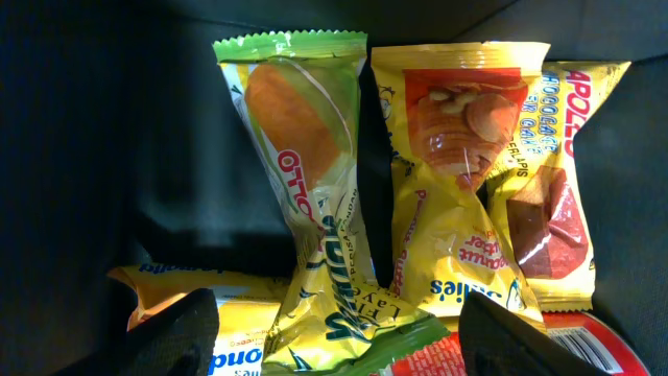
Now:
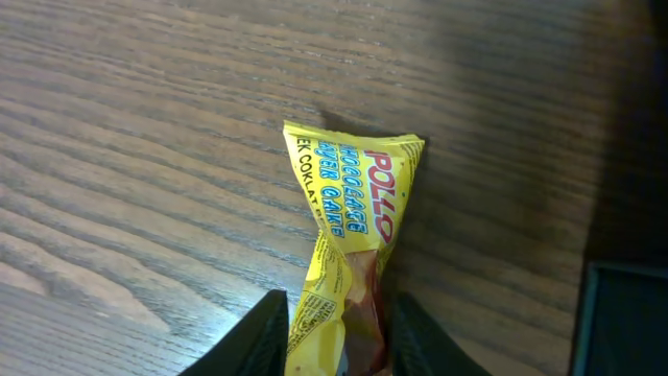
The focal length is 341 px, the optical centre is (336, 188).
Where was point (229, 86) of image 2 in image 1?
out of view
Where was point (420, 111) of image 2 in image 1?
out of view
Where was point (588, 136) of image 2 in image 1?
out of view
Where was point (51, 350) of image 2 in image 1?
out of view
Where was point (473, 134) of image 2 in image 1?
out of view
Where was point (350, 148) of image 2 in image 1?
moved
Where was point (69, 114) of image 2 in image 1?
out of view
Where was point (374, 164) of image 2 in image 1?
moved
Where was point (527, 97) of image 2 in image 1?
out of view
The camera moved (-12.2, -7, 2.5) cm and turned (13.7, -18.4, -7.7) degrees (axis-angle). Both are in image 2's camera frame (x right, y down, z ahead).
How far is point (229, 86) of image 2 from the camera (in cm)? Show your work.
Match in image 1: out of view, so can't triangulate
Depth ≈ 15.2 cm
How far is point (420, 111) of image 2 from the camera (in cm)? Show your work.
Match in image 1: out of view, so can't triangulate
Depth ≈ 14.3 cm
